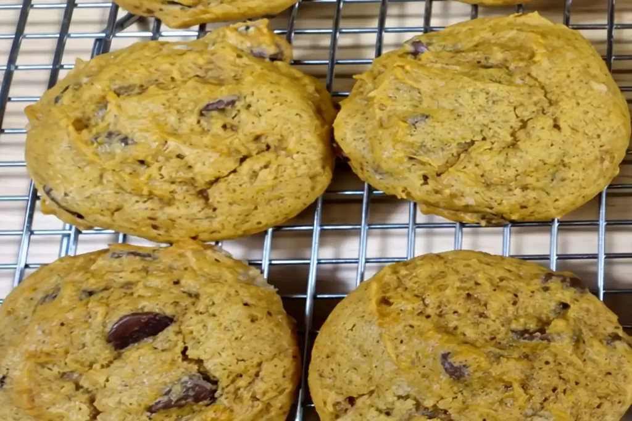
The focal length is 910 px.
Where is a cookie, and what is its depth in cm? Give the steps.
Location: (184, 139)
Edges: (28, 154), (331, 121)
Apparent size = sqrt((331 - 28)^2 + (154 - 121)^2) = 305 px
Actual size: about 6.9 cm
Depth = focal length * actual size / apparent size = 910 * 6.9 / 305 = 20.6 cm
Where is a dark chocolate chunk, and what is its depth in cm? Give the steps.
Location: (186, 393)
Edges: (147, 409), (216, 383)
Apparent size = sqrt((216 - 147)^2 + (409 - 383)^2) = 74 px
Actual size: about 1.5 cm
Depth = focal length * actual size / apparent size = 910 * 1.5 / 74 = 18.4 cm
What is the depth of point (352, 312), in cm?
19.6
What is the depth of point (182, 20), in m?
0.226
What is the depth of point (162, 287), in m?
0.200
